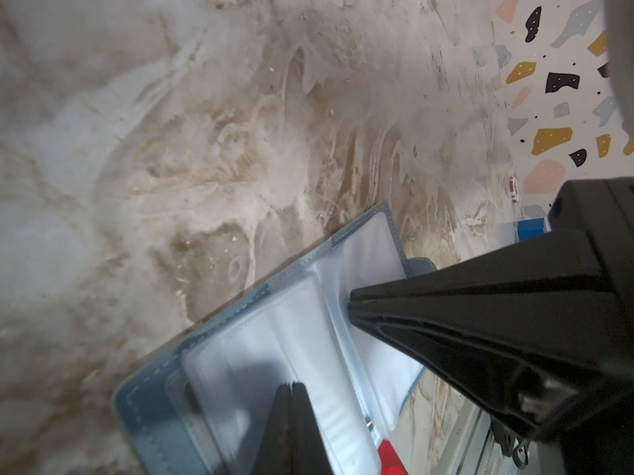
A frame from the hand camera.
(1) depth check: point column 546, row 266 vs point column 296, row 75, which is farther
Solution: Point column 296, row 75
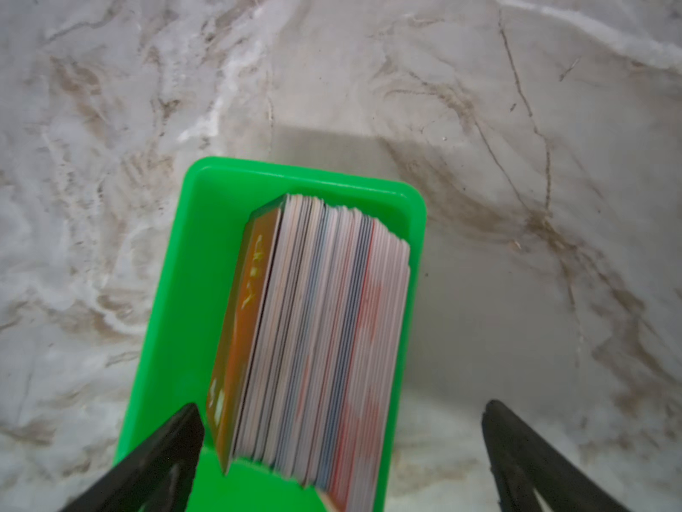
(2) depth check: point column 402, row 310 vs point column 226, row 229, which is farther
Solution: Point column 226, row 229
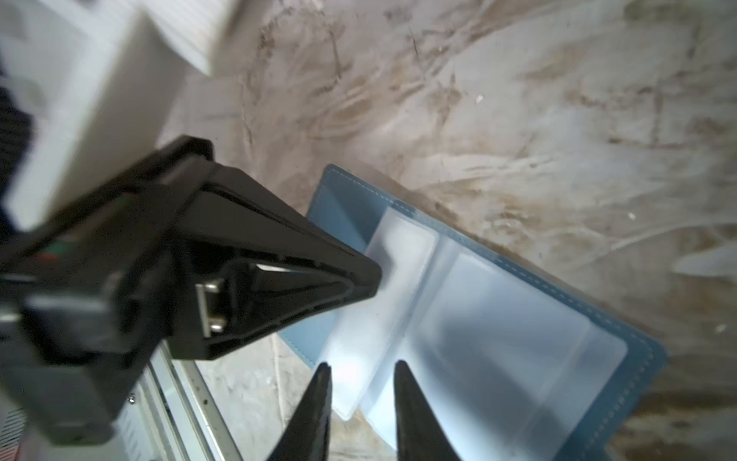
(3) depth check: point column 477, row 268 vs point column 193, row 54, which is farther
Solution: Point column 477, row 268
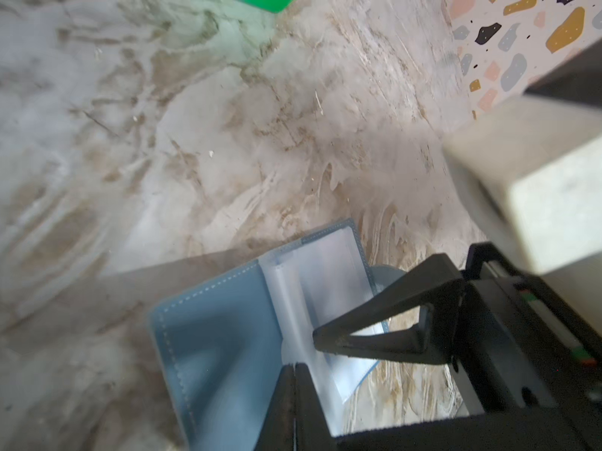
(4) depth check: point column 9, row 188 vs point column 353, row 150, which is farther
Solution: Point column 353, row 150
